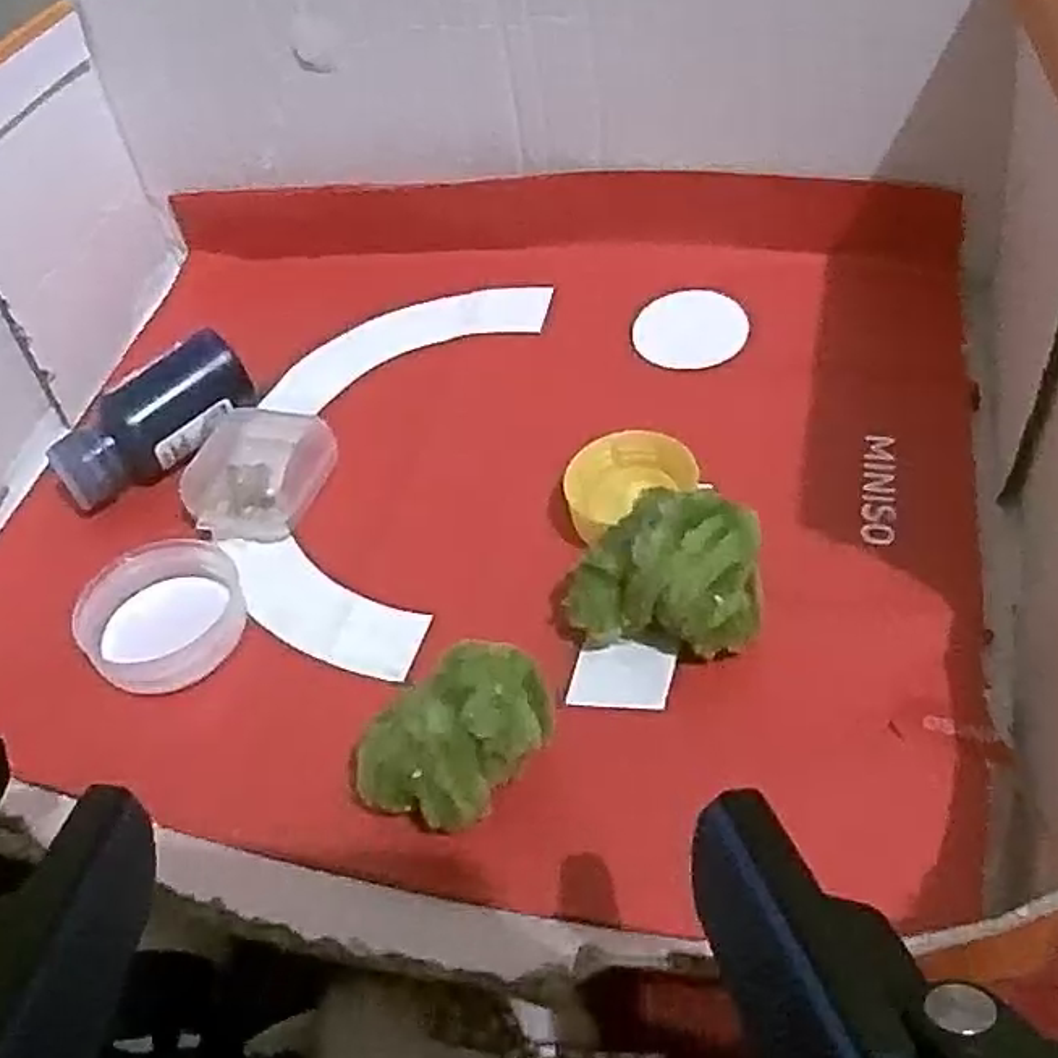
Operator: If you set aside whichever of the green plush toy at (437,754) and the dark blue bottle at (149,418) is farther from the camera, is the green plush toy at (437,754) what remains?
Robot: yes
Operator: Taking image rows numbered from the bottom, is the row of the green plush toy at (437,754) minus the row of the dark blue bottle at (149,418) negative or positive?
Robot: negative
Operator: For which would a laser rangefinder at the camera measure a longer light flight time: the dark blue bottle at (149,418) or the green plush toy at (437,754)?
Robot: the dark blue bottle
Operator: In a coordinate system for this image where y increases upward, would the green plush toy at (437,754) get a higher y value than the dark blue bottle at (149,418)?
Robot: no
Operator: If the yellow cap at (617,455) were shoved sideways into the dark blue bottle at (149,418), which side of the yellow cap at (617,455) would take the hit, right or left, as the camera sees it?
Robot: left
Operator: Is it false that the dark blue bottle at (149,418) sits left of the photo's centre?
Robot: no
